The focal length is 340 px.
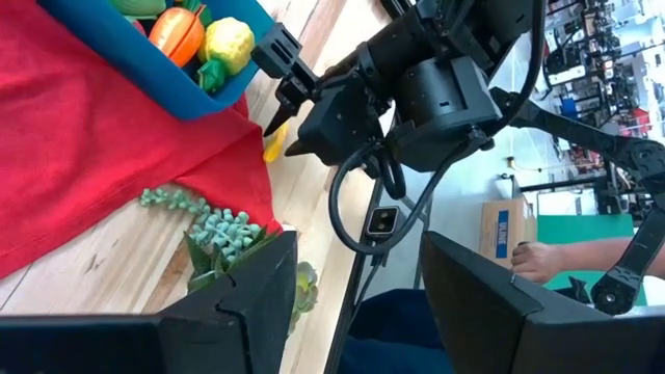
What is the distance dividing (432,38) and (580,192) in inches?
168.51

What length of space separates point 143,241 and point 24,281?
0.077 m

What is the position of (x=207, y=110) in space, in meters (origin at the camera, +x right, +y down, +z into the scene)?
(-0.109, -0.068, 0.287)

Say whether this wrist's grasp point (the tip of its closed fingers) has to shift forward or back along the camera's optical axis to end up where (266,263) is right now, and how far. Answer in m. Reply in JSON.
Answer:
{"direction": "back", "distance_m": 0.030}

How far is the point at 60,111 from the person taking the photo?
248 mm

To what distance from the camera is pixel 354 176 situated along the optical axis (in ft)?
1.673

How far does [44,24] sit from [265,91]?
207 millimetres

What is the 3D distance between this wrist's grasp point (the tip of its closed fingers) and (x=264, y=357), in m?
0.049

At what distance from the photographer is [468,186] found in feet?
10.756

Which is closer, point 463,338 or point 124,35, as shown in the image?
point 463,338

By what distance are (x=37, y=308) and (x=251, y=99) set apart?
26.8cm

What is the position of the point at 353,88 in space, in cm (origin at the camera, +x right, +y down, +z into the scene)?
(1.7, -8.9, 29.5)

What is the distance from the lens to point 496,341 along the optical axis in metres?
0.066

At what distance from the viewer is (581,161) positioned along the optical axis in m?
4.223

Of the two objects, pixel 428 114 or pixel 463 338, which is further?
pixel 428 114

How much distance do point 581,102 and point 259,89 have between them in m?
5.135

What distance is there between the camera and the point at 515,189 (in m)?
4.185

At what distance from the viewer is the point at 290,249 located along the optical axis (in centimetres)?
9.0

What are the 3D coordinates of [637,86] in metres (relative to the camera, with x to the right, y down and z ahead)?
(3.551, -1.212, 3.907)

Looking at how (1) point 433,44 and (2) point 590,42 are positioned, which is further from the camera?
(2) point 590,42

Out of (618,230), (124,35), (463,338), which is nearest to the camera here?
(463,338)

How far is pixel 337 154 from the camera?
29.3 cm

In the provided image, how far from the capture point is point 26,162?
0.231 m

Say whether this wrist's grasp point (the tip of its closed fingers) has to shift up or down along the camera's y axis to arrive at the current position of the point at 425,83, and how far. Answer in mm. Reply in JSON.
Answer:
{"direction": "up", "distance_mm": 99}

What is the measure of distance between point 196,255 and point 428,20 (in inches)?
9.72

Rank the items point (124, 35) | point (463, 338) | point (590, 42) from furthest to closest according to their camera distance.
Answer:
point (590, 42) → point (124, 35) → point (463, 338)

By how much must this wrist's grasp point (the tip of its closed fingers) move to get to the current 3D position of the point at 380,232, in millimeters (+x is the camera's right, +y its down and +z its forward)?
(55, 41, 368)
